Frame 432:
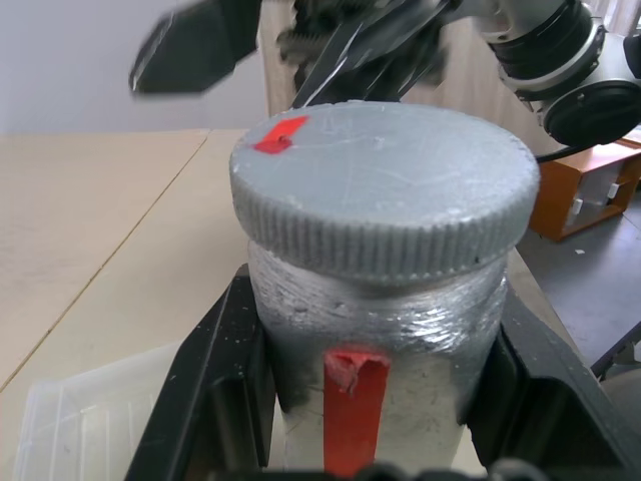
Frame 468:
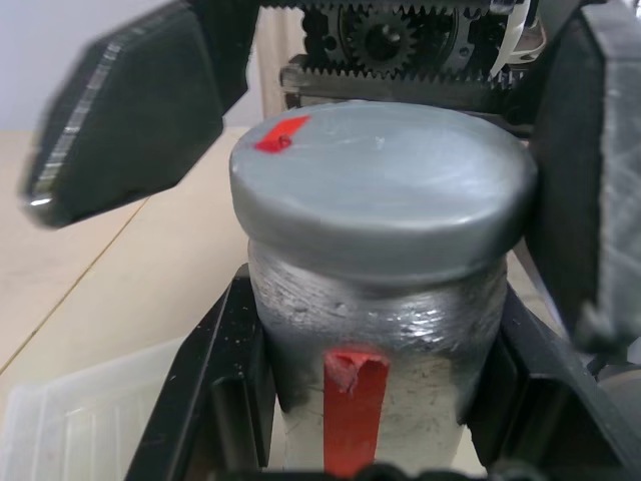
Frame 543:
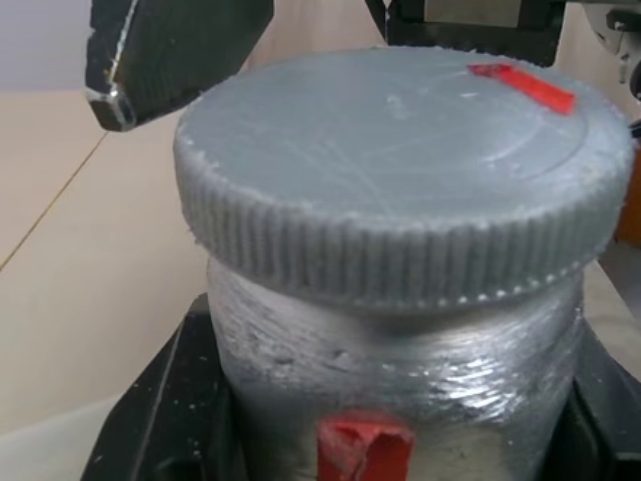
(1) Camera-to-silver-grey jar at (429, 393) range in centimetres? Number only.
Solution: 5.5
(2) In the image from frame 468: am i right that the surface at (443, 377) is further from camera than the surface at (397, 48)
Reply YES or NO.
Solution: NO
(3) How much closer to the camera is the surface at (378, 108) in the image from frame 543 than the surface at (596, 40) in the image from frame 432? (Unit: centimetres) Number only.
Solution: 19.8
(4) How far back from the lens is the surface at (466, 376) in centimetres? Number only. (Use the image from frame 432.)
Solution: 6.5
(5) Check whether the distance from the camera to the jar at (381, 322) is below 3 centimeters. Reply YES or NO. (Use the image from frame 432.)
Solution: NO
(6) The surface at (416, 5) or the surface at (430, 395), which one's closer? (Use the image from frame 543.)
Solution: surface at (430, 395)
